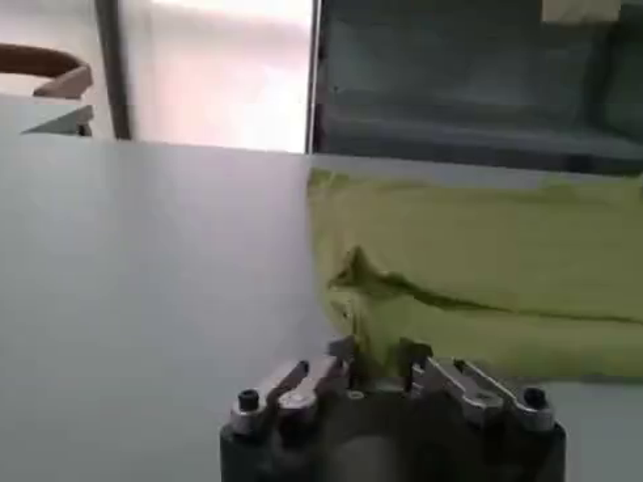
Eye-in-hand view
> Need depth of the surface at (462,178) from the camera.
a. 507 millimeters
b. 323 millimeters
a
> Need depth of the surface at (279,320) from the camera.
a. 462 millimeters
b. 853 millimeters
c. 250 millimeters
c
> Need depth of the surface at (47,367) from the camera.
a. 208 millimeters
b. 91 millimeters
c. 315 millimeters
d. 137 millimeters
a
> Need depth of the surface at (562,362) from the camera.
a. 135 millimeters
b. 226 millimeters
b
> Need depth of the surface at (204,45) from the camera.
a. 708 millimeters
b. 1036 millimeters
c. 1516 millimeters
c
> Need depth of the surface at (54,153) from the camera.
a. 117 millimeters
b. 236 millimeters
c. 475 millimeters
c
